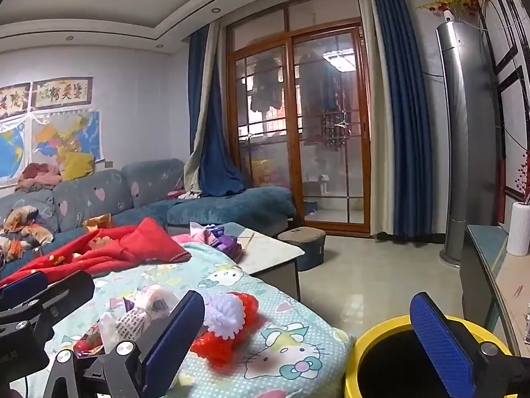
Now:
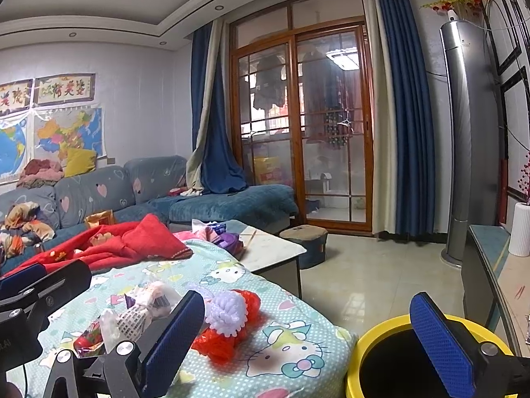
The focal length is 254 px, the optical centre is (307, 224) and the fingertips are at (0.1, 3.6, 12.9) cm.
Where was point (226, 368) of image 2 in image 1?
[225, 370]
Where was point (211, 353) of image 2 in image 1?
[210, 355]
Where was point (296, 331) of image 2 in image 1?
[294, 333]
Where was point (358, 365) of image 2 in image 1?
[356, 366]
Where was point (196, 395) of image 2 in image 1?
out of view
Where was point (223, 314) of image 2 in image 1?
[221, 317]
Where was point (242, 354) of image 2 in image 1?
[241, 357]
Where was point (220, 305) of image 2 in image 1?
[217, 308]
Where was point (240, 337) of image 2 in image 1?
[238, 339]
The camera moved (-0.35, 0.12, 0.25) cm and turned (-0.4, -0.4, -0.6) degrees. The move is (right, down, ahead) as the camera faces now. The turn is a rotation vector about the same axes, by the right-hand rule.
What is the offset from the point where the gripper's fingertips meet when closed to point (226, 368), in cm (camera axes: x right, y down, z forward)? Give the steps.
Match in image 1: (225, 370)
Lens distortion: too large to triangulate
Depth ≈ 25.5 cm
Right of the camera ≈ -9.5 cm
Down from the camera ≈ 17.0 cm
From the fingertips = (right, down, depth) − fingertips = (-9.5, 17.0, 25.5) − (0.1, 3.6, 12.9) = (-9.6, 13.4, 12.6) cm
Between the fingers? no
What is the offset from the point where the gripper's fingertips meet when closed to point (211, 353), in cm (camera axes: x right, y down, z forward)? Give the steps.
Match in image 1: (210, 355)
Lens distortion: too large to triangulate
Depth ≈ 24.6 cm
Right of the camera ≈ -10.9 cm
Down from the camera ≈ 14.5 cm
From the fingertips = (right, down, depth) − fingertips = (-10.9, 14.5, 24.6) − (0.1, 3.6, 12.9) = (-11.0, 10.9, 11.7) cm
Between the fingers? no
